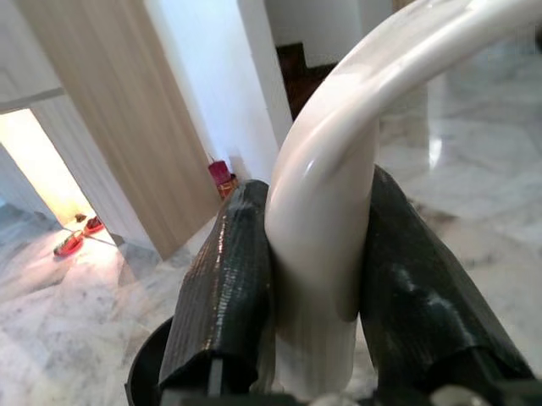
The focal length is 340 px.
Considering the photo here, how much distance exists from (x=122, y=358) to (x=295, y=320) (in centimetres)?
118.4

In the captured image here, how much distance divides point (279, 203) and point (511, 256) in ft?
3.797

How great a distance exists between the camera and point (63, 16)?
40.43 inches

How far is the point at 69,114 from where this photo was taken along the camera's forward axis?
1130 millimetres

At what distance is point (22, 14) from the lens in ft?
3.107

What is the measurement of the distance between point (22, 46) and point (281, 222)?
52.14 inches

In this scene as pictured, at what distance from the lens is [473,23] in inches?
3.19

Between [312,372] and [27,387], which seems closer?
[312,372]

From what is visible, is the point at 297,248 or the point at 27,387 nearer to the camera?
the point at 297,248

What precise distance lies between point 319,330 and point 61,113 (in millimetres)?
1346

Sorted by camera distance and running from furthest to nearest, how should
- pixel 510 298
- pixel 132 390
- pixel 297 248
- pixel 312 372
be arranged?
pixel 510 298, pixel 132 390, pixel 312 372, pixel 297 248

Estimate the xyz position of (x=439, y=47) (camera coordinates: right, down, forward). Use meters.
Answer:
(0.042, -0.037, 0.084)

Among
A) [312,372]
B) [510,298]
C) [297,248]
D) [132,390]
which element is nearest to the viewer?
[297,248]

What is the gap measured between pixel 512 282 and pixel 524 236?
0.189 m

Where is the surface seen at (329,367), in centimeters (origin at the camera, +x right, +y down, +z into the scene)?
(1.5, 4.2, 8.5)

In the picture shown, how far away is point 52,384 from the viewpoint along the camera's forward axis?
41.06 inches

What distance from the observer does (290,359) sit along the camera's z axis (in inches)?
3.20

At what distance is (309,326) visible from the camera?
2.92 inches

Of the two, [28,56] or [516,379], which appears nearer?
[516,379]

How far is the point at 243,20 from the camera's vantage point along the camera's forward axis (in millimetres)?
1065

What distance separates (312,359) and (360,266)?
0.031 meters

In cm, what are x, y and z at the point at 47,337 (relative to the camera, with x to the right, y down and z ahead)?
(-79.7, 50.0, 121.6)

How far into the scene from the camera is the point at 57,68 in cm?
103.1
